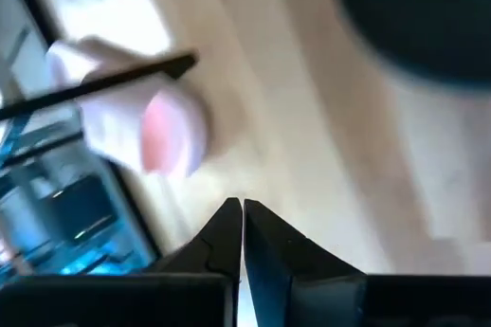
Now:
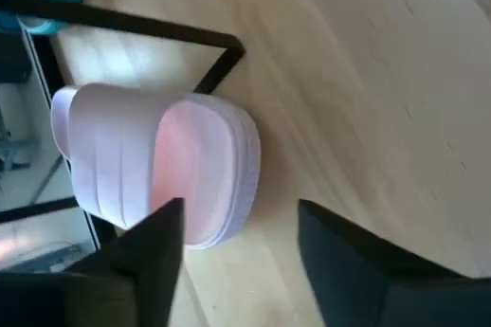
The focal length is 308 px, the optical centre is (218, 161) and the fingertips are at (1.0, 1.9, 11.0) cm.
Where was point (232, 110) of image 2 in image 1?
[189, 104]
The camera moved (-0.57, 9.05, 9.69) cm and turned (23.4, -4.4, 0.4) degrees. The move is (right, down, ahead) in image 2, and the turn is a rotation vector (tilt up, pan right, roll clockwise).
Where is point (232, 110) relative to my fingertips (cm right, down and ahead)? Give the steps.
Same point in image 1: (189, 104)
Lens distortion: small
Corrected for the turn = (189, 104) rotated by (-23.4, 4.4, -0.4) degrees = (213, 232)
Parallax in y = 232 − 110 = 122 px
Pixels from centre = 232 − 161 = 71 px
Depth = (focal length × move down − pixels from centre × move ahead) / parallax = (308 × 9.05 − 71 × 9.69) / 122 = (2787.4 − 687.99) / 122 = 2099.41 / 122 = 17.2 cm
Right of the camera = (x − centre x) × depth / focal length = (232 − 218) × 17.2 / 308 = 0.8 cm
Down from the camera = (y − centre y) × depth / focal length = (110 − 161) × 17.2 / 308 = -2.8 cm
Offset = (right, down, depth) − fingertips = (0.8, -2.8, 17.2) − (1.0, 1.9, 11.0) = (-0.2, -4.7, 6.2) cm
Would closing now pinch that exact spot? no
